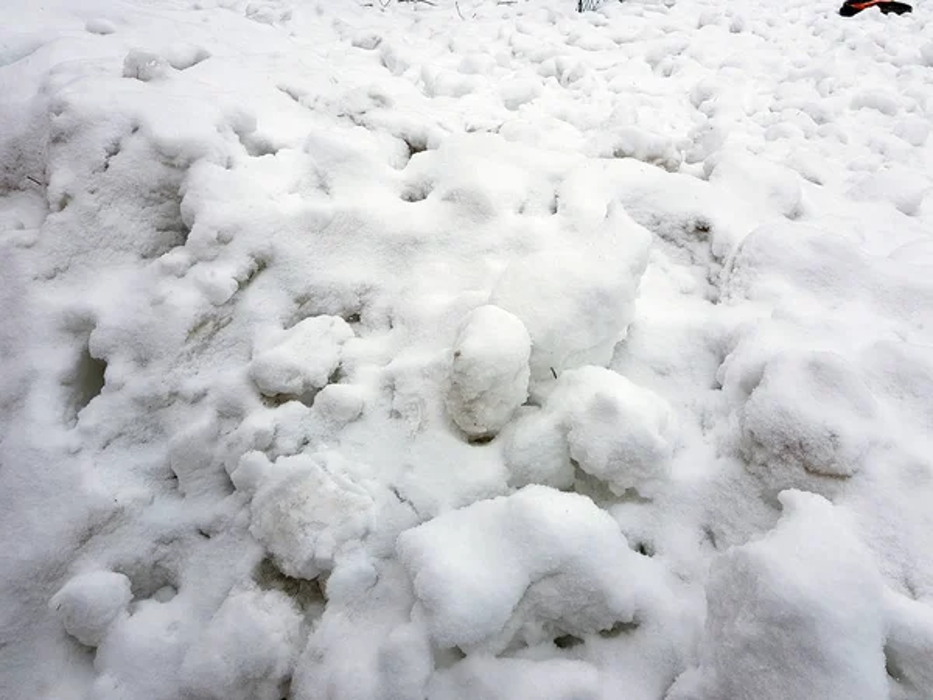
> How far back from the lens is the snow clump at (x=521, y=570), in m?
0.99 m
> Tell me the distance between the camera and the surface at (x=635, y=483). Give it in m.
1.14 m
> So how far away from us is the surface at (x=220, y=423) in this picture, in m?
1.29 m
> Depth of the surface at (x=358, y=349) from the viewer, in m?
1.37 m
